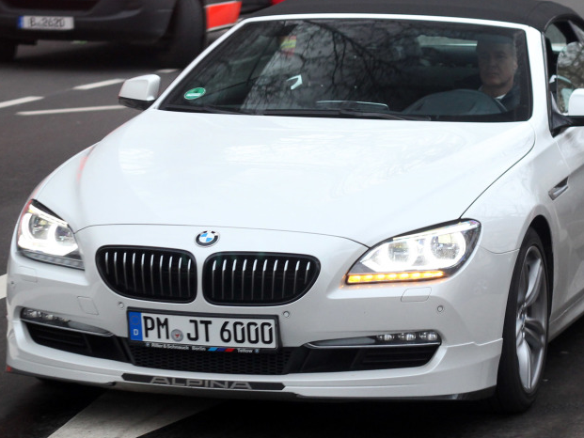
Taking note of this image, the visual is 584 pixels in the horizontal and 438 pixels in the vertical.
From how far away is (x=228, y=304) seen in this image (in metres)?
5.75

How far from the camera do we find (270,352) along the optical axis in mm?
5796

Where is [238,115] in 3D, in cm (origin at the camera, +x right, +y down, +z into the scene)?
(-22, -42, 705)

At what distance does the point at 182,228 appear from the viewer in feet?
19.2

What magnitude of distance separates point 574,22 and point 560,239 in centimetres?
167

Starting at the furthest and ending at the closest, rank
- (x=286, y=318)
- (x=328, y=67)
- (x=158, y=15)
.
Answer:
1. (x=158, y=15)
2. (x=328, y=67)
3. (x=286, y=318)

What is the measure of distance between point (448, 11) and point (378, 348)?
217 cm

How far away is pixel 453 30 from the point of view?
23.9 feet

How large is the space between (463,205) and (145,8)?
37.4ft

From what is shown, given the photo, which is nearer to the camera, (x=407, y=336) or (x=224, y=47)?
(x=407, y=336)

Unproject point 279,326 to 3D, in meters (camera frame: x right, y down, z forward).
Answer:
(-0.04, 0.35, 5.74)

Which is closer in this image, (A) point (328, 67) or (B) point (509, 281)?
(B) point (509, 281)

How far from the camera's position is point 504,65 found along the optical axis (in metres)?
7.09

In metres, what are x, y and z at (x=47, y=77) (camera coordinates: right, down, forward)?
(-2.37, -1.37, 17.00)

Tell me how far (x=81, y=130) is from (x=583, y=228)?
7013 millimetres

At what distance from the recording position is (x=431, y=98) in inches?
275

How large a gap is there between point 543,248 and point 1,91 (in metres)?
10.0

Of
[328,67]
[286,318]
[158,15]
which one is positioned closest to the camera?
[286,318]

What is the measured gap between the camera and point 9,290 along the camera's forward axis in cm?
624

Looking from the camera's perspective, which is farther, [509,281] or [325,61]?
[325,61]

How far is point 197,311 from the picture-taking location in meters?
5.77

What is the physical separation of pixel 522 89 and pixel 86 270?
2050 mm

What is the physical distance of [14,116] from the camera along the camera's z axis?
14180mm
